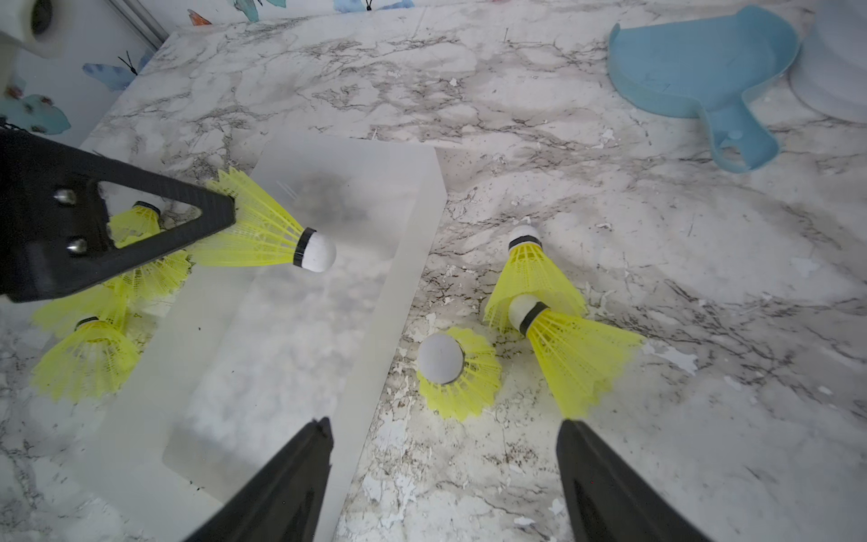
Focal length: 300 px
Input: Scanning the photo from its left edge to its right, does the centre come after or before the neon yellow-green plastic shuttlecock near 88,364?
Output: after
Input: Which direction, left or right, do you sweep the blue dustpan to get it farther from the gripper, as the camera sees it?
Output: right
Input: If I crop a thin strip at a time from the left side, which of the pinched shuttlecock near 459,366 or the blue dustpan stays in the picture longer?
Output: the blue dustpan
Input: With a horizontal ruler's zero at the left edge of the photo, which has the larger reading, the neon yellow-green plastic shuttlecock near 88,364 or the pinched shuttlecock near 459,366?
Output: the pinched shuttlecock
